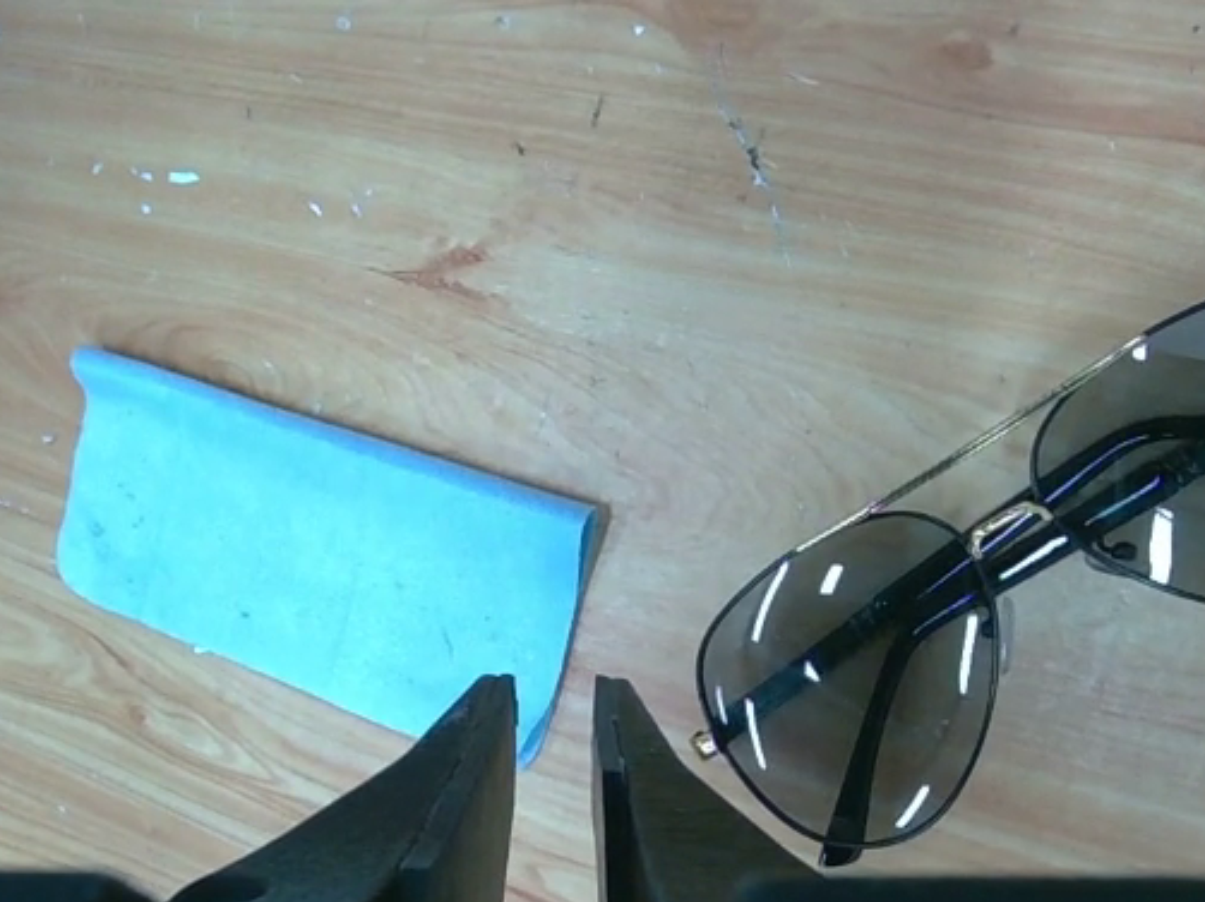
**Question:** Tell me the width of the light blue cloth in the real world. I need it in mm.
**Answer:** 64

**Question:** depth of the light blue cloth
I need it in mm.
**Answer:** 242

